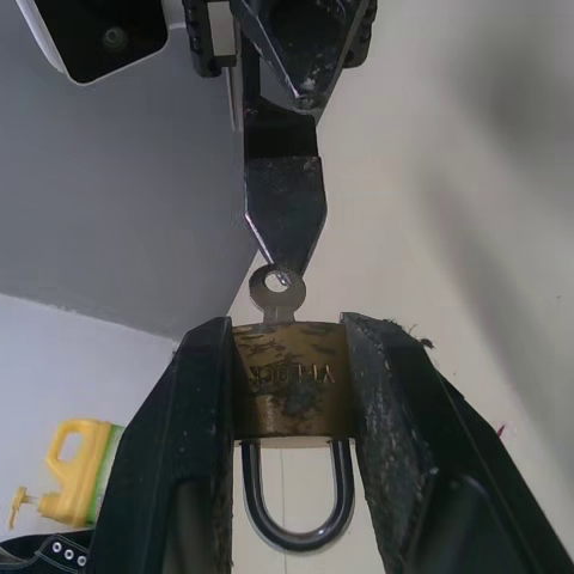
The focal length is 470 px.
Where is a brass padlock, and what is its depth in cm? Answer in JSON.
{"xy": [292, 395], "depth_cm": 8.6}
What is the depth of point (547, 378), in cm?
17.1
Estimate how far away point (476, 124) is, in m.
0.256
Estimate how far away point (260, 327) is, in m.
0.094
